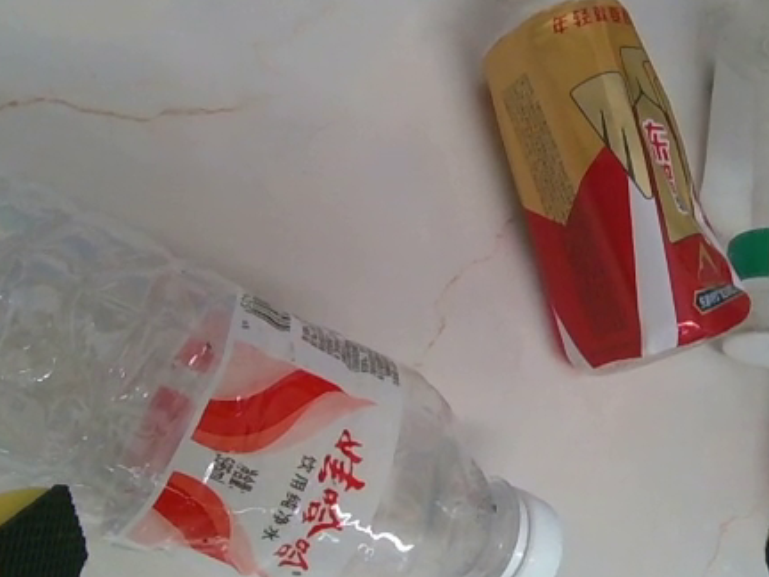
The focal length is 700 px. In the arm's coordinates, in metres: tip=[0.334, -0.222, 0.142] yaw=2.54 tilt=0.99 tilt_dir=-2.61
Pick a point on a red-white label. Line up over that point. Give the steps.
Red-white label: pixel (278, 471)
Where the gripper would land: (243, 538)
Offset right in the picture ≈ 0.005 m
Offset up in the picture ≈ 0.013 m
Picture right, in the arm's axes = (cos(yaw), sin(yaw)) = (cos(2.54), sin(2.54)) = (-0.824, 0.566)
Picture up, in the arm's axes = (-sin(yaw), cos(yaw)) = (-0.566, -0.824)
Move = offset right × picture right + offset up × picture up = 0.005 × (-0.824, 0.566) + 0.013 × (-0.566, -0.824) = (-0.011, -0.008) m
Goal = tip + move = (0.334, -0.222) + (-0.011, -0.008) = (0.323, -0.230) m
Distance to move = √((-0.011)² + (-0.008)²) = 0.014 m
Lined up already (within 0.02 m)? 0.014 < 0.02, so yes
